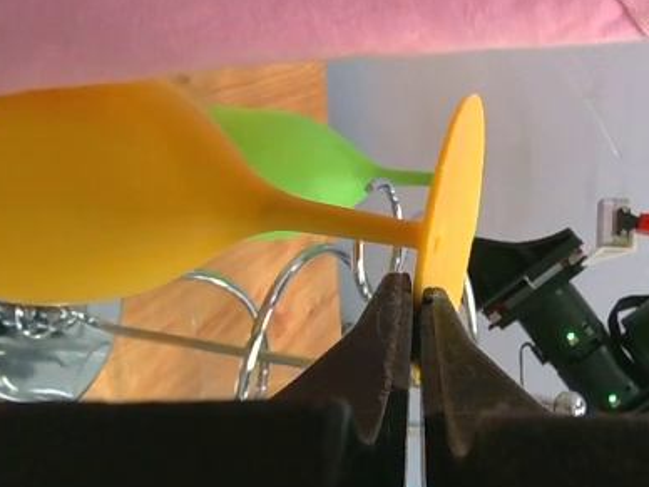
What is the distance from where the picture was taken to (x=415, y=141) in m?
0.795

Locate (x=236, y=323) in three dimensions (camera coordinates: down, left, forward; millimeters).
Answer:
(73, 78, 620)

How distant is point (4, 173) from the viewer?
0.168 metres

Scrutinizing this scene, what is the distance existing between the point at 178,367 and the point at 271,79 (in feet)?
0.923

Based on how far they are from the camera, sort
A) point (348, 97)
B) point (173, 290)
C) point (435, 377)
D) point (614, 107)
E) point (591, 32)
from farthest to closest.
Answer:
1. point (348, 97)
2. point (614, 107)
3. point (173, 290)
4. point (591, 32)
5. point (435, 377)

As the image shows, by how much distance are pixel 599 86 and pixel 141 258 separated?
641 mm

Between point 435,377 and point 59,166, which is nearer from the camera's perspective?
point 435,377

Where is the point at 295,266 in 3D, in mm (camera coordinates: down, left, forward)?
(11, 13, 315)

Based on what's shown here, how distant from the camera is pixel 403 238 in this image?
6.20 inches

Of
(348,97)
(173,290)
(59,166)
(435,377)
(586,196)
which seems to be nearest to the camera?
(435,377)

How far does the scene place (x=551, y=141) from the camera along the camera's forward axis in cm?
72.4

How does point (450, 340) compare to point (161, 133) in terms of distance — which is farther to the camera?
point (161, 133)

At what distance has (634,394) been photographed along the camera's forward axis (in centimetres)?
49.4

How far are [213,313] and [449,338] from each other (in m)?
0.493

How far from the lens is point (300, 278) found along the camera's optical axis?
739 mm

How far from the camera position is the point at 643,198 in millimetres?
701

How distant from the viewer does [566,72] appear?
0.693 m

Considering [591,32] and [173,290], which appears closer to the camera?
[591,32]

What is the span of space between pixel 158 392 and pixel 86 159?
1.264 feet

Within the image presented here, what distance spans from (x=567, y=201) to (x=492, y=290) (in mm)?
299

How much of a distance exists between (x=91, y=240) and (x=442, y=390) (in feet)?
0.377

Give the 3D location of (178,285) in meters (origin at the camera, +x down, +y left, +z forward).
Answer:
(0.032, 0.112, 0.533)

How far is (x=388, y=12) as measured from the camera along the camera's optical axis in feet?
0.483
